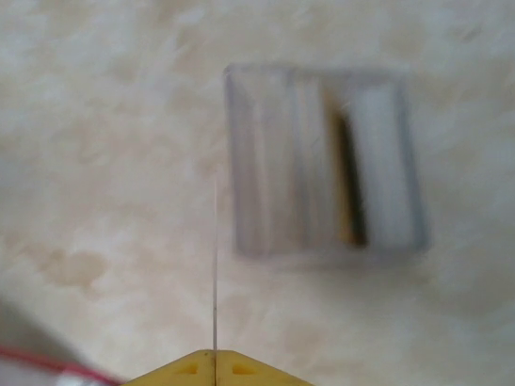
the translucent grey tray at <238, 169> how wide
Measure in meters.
0.122 m.
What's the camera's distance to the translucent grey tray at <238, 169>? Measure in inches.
9.8 in.
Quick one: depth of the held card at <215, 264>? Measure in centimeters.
23.8 cm.
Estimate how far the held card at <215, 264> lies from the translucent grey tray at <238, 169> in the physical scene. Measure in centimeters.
6.5 cm.
